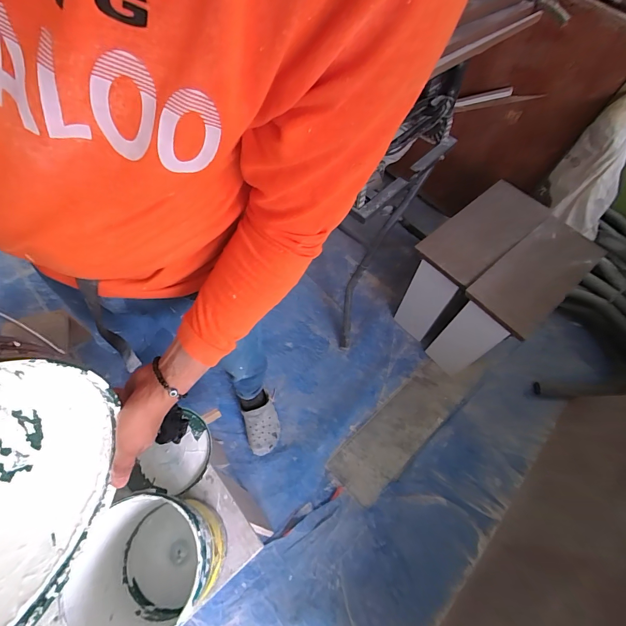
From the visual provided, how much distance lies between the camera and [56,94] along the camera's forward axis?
173 millimetres

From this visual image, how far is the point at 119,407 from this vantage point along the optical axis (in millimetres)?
385

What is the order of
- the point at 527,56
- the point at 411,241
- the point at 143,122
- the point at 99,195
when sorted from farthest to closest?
the point at 411,241, the point at 527,56, the point at 99,195, the point at 143,122

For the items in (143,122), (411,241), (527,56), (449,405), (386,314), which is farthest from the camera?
(411,241)

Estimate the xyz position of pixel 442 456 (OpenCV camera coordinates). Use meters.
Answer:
(0.458, 0.509, 1.224)

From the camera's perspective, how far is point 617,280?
4.423ft

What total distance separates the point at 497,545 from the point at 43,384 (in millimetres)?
1323

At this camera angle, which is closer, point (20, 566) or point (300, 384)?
point (20, 566)

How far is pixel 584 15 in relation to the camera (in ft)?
2.863

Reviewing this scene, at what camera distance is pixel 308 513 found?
109.0 centimetres

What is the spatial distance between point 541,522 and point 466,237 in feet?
3.000

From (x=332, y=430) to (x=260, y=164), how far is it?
1074mm

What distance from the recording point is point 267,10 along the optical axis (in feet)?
0.494

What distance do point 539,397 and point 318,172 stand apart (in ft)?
4.452

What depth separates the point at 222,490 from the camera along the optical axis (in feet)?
2.148

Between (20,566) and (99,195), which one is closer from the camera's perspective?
(99,195)

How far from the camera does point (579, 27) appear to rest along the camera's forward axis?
2.903ft

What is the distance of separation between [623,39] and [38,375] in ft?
4.351

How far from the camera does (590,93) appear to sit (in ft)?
2.883

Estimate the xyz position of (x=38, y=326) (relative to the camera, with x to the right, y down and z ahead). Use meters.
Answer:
(-1.121, 0.054, 1.409)

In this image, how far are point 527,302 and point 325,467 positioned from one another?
0.786 m

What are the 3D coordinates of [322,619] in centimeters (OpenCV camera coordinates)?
(2.7, 85.9, 96.9)

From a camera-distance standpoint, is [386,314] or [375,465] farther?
[386,314]
